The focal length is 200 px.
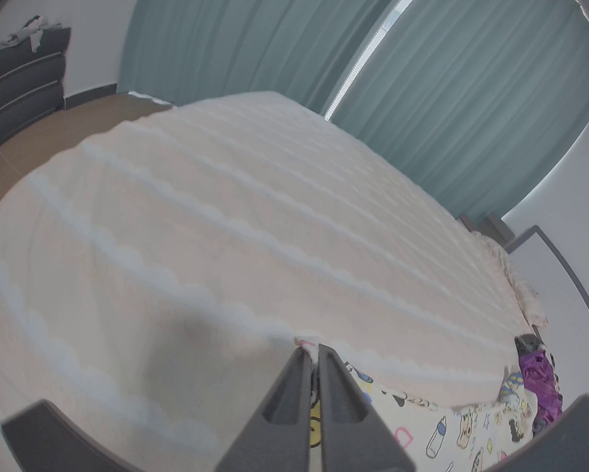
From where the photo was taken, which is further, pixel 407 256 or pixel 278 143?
pixel 278 143

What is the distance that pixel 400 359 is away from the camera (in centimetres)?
15.1

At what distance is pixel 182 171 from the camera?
0.196 metres

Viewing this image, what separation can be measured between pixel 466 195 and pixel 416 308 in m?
1.665

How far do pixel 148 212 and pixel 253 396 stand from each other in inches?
6.25

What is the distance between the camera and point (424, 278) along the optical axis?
0.276 meters

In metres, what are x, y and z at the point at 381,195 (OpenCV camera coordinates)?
(0.207, -0.099, 0.439)

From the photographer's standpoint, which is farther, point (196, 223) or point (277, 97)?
point (277, 97)

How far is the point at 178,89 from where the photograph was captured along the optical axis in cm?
117.0

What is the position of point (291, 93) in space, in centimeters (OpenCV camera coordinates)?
(-3.6, -86.9, 104.7)

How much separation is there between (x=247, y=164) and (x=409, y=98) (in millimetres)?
1216

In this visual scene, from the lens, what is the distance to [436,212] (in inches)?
28.12

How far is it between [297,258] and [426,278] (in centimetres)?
24.3

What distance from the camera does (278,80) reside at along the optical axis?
101.1 cm

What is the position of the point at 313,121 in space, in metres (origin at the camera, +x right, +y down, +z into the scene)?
(0.062, -0.412, 0.650)

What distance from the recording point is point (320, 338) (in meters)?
0.137

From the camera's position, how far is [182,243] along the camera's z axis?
0.469ft

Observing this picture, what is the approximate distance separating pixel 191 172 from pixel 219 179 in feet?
0.104

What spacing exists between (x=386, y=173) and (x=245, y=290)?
0.692 metres

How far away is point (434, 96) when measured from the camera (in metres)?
0.853

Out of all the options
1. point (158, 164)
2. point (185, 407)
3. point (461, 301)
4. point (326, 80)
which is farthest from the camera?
point (326, 80)

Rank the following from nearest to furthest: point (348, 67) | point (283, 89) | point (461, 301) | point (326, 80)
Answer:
point (461, 301)
point (348, 67)
point (326, 80)
point (283, 89)
